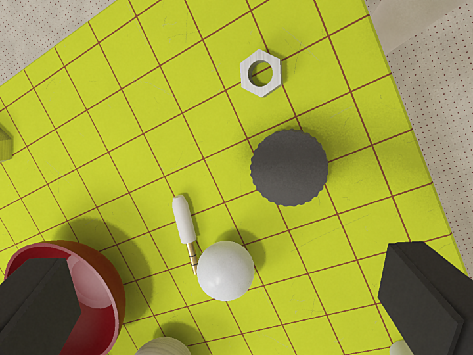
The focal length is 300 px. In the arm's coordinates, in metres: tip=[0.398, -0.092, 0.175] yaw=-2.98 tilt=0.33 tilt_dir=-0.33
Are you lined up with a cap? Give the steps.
Cap: at (289, 167)
Where the gripper would land: (275, 185)
Offset right in the picture ≈ 0.009 m
Offset up in the picture ≈ 0.013 m
Picture right, in the arm's axes = (cos(yaw), sin(yaw)) = (cos(-2.98), sin(-2.98)) = (-0.987, -0.161)
Picture up, in the arm's axes = (-sin(yaw), cos(yaw)) = (0.161, -0.987)
Move = offset right · picture right + offset up · picture up = 0.009 · (-0.987, -0.161) + 0.013 · (0.161, -0.987) = (-0.007, -0.014) m
Goal = tip + move = (0.398, -0.092) + (-0.007, -0.014) = (0.391, -0.106) m
Distance to move = √((-0.007)² + (-0.014)²) = 0.016 m
Lined up (within 0.02 m)? 0.016 < 0.02, so yes
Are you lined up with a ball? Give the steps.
Ball: at (225, 271)
Where the gripper would land: (275, 185)
Offset right in the picture ≈ -0.031 m
Offset up in the picture ≈ -0.055 m
Picture right, in the arm's axes = (cos(yaw), sin(yaw)) = (cos(-2.98), sin(-2.98)) = (-0.987, -0.161)
Picture up, in the arm's axes = (-sin(yaw), cos(yaw)) = (0.161, -0.987)
Move = offset right · picture right + offset up · picture up = -0.031 · (-0.987, -0.161) + (-0.055) · (0.161, -0.987) = (0.022, 0.059) m
Goal = tip + move = (0.398, -0.092) + (0.022, 0.059) = (0.420, -0.033) m
Distance to move = √(0.022² + 0.059²) = 0.063 m
Lined up (within 0.02 m)? 0.063 ≥ 0.02, so no
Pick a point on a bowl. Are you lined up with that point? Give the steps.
Bowl: at (89, 292)
Where the gripper would land: (275, 185)
Offset right in the picture ≈ -0.180 m
Offset up in the picture ≈ -0.117 m
Picture right, in the arm's axes = (cos(yaw), sin(yaw)) = (cos(-2.98), sin(-2.98)) = (-0.987, -0.161)
Picture up, in the arm's axes = (-sin(yaw), cos(yaw)) = (0.161, -0.987)
Move = offset right · picture right + offset up · picture up = -0.180 · (-0.987, -0.161) + (-0.117) · (0.161, -0.987) = (0.159, 0.144) m
Goal = tip + move = (0.398, -0.092) + (0.159, 0.144) = (0.557, 0.052) m
Distance to move = √(0.159² + 0.144²) = 0.215 m
Lined up (within 0.02 m)? 0.215 ≥ 0.02, so no
